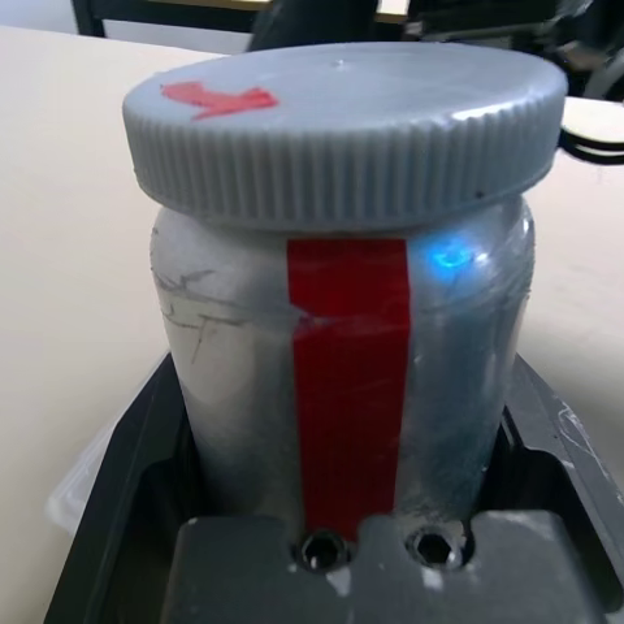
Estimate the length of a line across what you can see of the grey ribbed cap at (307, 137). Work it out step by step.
True size ≈ 5.1 cm
Endpoints: (128, 137), (558, 137)
Size in the image = 558 - 128 = 430 px
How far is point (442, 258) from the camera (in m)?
0.060
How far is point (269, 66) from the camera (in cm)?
7.8
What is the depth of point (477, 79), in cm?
6.3
